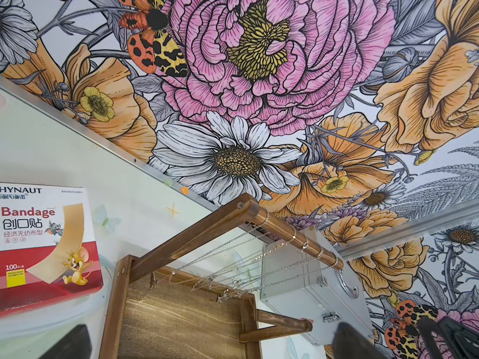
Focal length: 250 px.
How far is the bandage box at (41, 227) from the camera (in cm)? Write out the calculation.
Actual span: about 13.3 cm
Edges: (39, 185), (45, 304)
Span in the image = sqrt((45 - 39)^2 + (304 - 185)^2) = 119 px
Distance from the camera = focal length * actual span / span in the image = 250 * 13.3 / 119 = 27.9 cm
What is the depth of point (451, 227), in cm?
70.0
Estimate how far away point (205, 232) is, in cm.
26.6
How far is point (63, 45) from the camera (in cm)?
36.1
